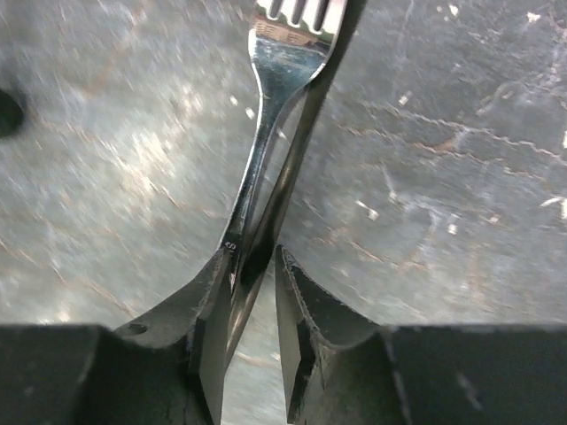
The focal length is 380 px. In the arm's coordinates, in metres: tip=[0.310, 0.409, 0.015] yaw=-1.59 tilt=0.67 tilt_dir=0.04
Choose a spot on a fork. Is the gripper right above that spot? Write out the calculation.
Fork: at (294, 30)
Spot straight below the gripper: (254, 252)
Offset right in the picture ≈ 0.013 m
Offset up in the picture ≈ 0.082 m
Picture right, in the arm's axes = (cos(yaw), sin(yaw)) = (cos(-1.59), sin(-1.59)) = (-0.019, -1.000)
Picture up, in the arm's axes = (-sin(yaw), cos(yaw)) = (1.000, -0.019)
Move = offset right × picture right + offset up × picture up = 0.013 × (-0.019, -1.000) + 0.082 × (1.000, -0.019) = (0.082, -0.015) m
Goal = tip + move = (0.310, 0.409) + (0.082, -0.015) = (0.392, 0.394) m
Length of the move = √(0.082² + (-0.015)²) = 0.083 m
Lined up (within 0.02 m)? 0.083 ≥ 0.02, so no
